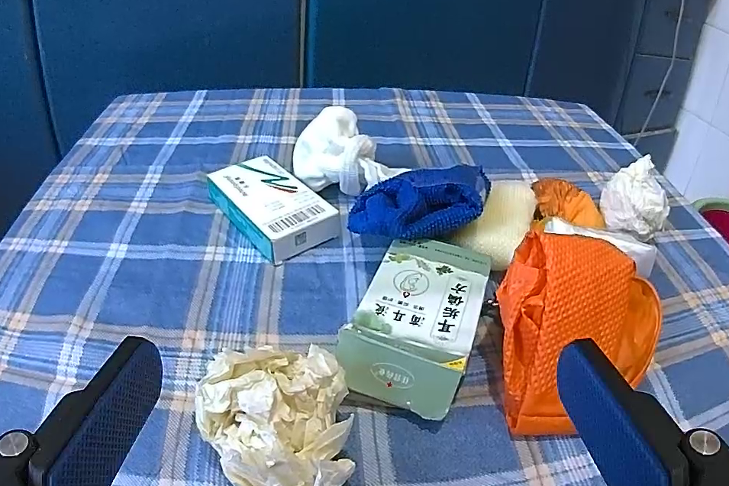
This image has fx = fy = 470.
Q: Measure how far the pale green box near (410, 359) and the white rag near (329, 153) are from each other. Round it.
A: 0.16 metres
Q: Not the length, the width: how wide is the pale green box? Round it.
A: 0.06 metres
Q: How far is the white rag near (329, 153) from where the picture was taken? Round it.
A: 0.31 metres
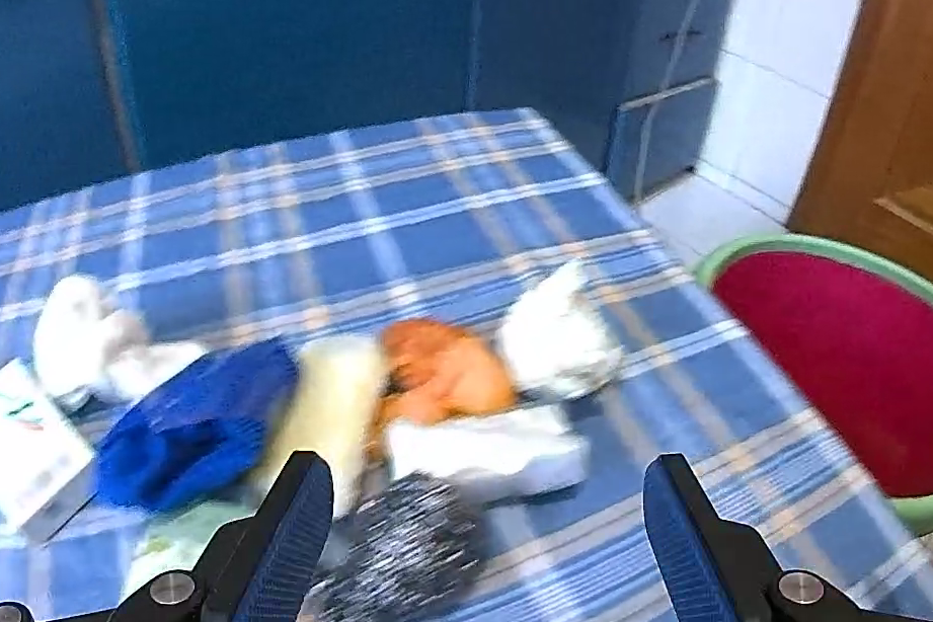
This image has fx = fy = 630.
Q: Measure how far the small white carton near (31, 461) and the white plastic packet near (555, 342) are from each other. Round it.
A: 0.23 metres
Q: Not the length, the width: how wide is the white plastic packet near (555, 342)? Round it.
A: 0.05 metres
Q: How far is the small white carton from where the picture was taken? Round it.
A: 0.21 metres
